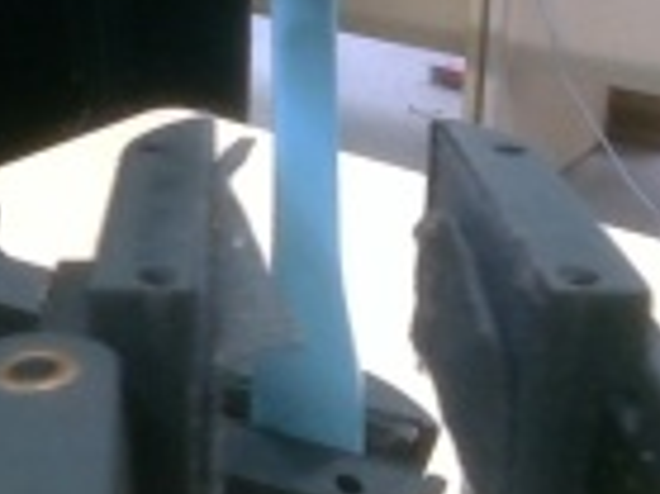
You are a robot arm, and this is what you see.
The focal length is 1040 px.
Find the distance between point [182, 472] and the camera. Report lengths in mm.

Maybe 73 millimetres.

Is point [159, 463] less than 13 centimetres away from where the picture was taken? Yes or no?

Yes

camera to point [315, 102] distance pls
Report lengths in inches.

Somewhere near 3.8 inches.

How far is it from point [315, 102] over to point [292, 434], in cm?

They're about 4.3 centimetres apart.

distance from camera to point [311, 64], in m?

I'd say 0.095 metres.

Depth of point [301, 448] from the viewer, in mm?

I'd say 120 millimetres.

